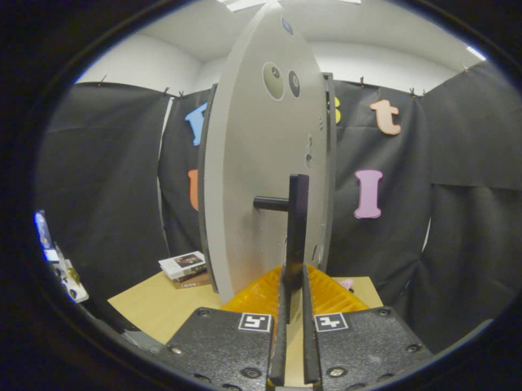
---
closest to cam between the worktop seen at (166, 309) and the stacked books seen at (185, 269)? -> The worktop
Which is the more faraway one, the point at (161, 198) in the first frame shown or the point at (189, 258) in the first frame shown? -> The point at (161, 198) in the first frame shown
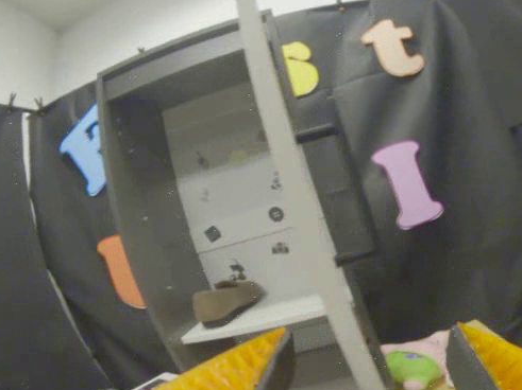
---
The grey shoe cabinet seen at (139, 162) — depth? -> 742 millimetres
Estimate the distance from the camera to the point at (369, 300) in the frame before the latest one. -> 521 millimetres
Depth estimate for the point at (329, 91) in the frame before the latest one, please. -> 371 millimetres
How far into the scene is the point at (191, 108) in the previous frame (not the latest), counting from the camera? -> 1110 millimetres
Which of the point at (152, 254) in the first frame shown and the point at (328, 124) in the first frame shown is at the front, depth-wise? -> The point at (328, 124) in the first frame shown
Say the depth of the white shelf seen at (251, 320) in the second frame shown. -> 623 millimetres
